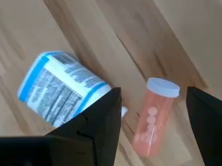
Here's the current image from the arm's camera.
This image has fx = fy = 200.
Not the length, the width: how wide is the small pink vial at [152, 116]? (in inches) 1.0 inches
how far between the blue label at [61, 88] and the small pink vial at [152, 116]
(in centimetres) 7.8 centimetres
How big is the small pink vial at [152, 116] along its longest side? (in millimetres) 71 millimetres
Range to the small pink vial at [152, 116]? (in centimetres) 16.9 centimetres
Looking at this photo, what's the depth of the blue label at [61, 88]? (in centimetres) 15.4 centimetres
